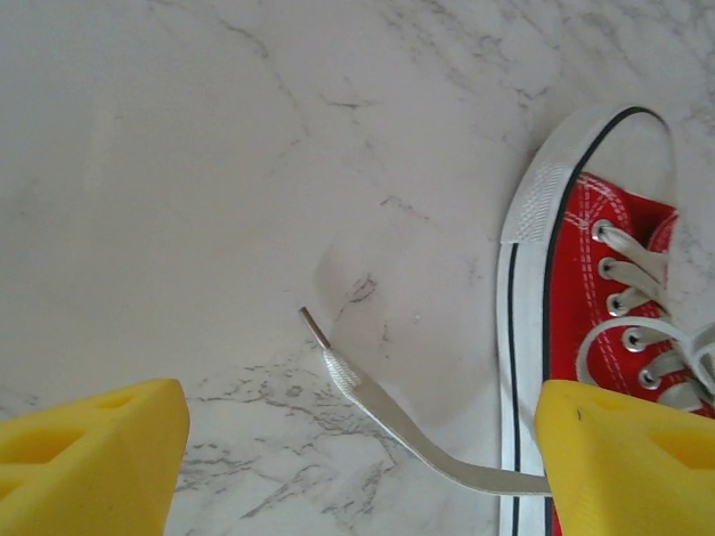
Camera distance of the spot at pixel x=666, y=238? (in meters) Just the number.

0.205

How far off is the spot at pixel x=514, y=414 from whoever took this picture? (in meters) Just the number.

0.193

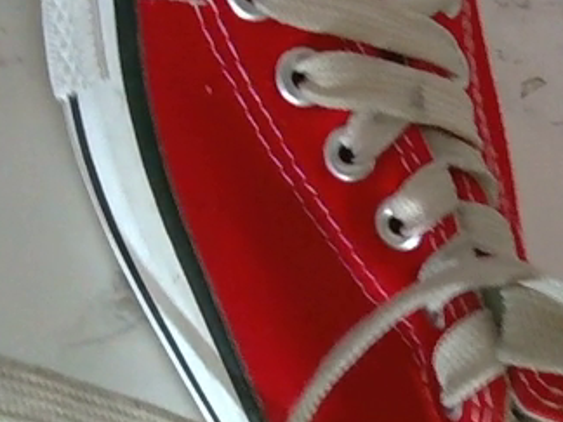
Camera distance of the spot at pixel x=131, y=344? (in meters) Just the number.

0.136

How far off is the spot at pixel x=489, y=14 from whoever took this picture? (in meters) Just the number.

0.206

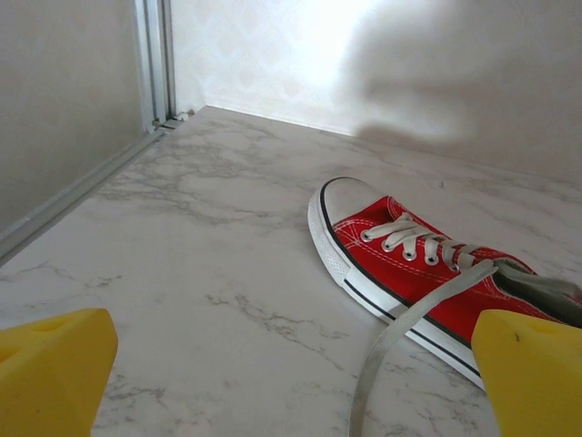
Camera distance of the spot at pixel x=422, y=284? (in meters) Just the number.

0.235

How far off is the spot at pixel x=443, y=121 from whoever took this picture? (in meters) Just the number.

0.461

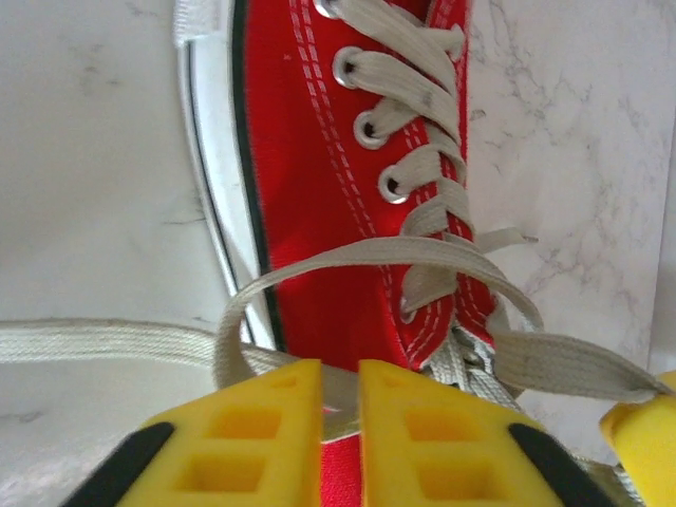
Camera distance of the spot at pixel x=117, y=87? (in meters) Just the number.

0.100

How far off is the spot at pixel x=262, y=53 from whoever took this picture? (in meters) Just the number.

0.093

